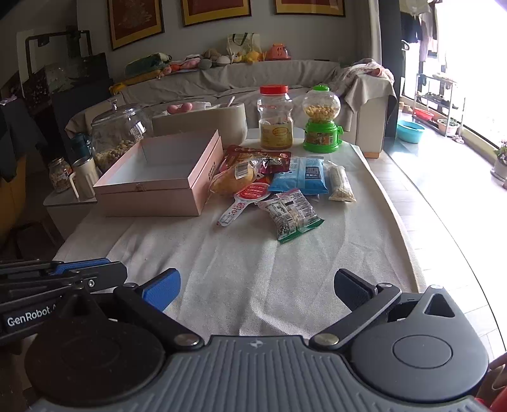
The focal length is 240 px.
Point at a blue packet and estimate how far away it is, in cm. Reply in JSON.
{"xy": [305, 175], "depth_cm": 37.8}
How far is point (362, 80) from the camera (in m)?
1.282
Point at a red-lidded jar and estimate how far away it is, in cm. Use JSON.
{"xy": [275, 106], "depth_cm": 48.5}
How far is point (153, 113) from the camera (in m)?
1.665
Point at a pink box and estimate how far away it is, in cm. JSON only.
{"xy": [176, 182], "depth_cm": 32.9}
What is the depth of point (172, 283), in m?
0.115
